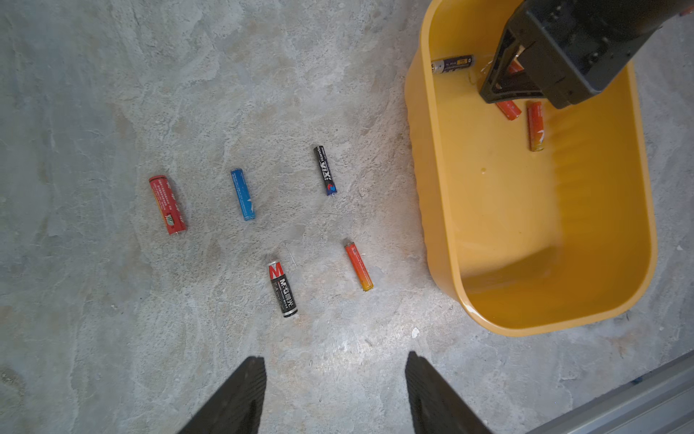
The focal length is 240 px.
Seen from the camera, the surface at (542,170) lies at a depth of 10 in.
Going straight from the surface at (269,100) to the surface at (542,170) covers 11 in.
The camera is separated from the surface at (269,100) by 9 in.
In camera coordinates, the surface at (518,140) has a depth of 9 in.
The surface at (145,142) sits 8 in from the camera.
